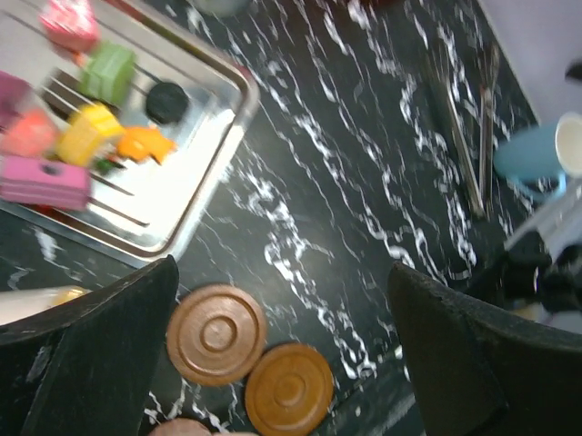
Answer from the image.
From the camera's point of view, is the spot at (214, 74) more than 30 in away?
no

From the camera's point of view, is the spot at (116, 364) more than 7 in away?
no

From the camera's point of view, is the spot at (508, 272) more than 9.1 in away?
yes

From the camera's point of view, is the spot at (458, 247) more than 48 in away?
no

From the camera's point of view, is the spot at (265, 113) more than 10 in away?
yes

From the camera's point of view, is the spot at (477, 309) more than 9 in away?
no

